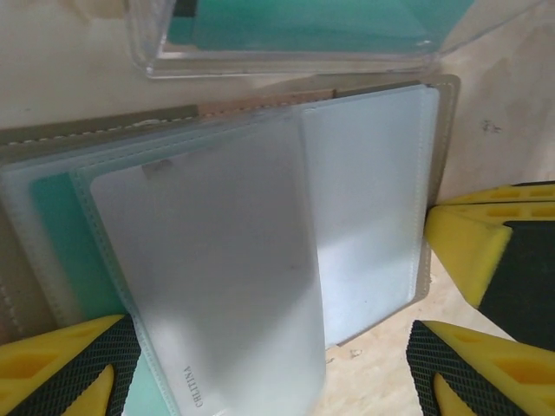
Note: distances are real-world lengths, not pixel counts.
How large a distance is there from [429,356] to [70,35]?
11.4 cm

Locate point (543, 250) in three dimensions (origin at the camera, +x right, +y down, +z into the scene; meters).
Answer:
(0.087, 0.013, 0.108)

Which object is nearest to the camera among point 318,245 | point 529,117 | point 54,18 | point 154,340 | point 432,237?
point 54,18

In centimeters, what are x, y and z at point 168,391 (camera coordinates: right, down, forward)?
(-3.1, 5.4, 10.2)

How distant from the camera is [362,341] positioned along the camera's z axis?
0.16m

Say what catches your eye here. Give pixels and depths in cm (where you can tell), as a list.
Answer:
- frosted sleeve (209, 277): 9.7 cm
- clear case (286, 52)

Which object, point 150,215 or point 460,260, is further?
point 460,260

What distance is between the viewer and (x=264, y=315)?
0.11 m

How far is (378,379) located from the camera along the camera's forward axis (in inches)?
6.91

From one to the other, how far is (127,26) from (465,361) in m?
0.11

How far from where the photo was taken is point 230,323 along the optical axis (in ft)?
0.34

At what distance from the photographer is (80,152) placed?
80 mm

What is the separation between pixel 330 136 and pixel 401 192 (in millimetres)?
43

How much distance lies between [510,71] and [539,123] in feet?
0.15

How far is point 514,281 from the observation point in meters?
0.12

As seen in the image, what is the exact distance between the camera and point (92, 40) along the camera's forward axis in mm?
79

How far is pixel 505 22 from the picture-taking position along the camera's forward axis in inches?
5.68

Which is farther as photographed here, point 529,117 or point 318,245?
point 529,117
